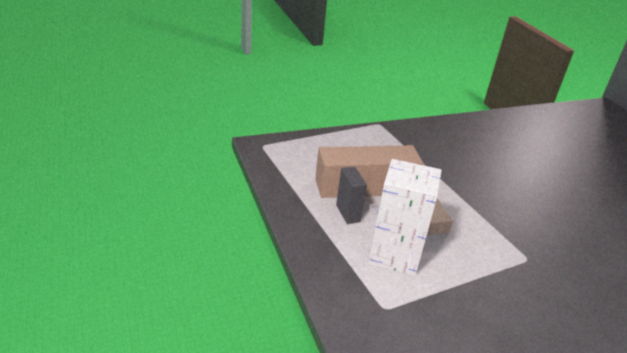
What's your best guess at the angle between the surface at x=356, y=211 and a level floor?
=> roughly 90°
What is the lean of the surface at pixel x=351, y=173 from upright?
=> roughly 89°
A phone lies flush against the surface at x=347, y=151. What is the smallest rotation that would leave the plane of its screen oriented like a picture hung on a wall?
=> roughly 90°
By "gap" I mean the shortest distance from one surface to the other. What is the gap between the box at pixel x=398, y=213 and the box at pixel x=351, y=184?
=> roughly 43 mm
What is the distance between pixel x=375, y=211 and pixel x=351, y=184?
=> roughly 94 mm
